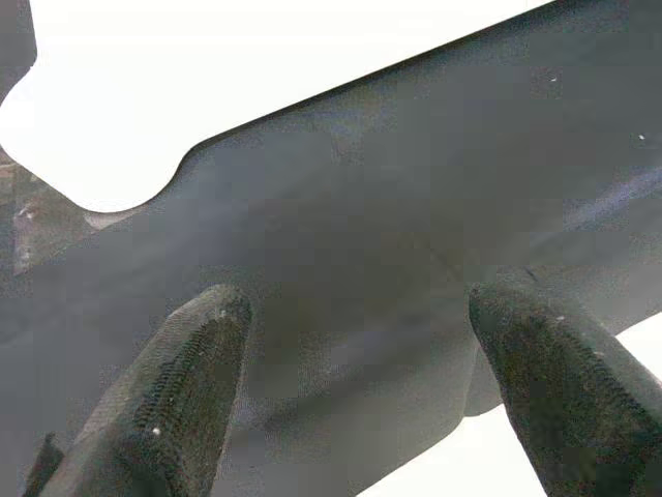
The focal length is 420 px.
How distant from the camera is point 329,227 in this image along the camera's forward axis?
0.675 ft

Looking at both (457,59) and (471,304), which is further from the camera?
(457,59)

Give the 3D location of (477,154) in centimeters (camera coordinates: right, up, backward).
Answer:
(7.4, 5.0, -22.2)

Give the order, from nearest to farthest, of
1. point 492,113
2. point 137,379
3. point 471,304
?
point 137,379
point 471,304
point 492,113

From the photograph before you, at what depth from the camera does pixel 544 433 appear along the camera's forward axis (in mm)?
75

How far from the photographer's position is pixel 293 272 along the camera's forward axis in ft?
0.641

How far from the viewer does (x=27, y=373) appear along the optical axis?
17.2 cm

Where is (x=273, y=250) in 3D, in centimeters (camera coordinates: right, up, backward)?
(-3.0, 0.0, -19.9)

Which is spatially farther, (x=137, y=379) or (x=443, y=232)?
(x=443, y=232)

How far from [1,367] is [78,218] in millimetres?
70

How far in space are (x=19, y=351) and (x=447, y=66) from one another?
249 mm

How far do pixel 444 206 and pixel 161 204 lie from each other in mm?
138

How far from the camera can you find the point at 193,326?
0.078 m

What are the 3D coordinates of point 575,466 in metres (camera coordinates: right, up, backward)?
(0.038, -0.034, -0.068)

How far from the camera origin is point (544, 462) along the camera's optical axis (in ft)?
0.244

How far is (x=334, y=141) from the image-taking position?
0.732 ft

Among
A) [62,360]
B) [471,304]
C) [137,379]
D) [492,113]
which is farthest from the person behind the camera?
[492,113]

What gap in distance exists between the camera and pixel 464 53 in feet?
0.777

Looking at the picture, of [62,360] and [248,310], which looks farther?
[62,360]

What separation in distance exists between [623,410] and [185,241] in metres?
0.182

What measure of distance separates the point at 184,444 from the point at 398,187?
6.68 inches

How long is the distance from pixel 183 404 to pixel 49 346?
14.8 cm

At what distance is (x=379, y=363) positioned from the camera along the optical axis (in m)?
0.188
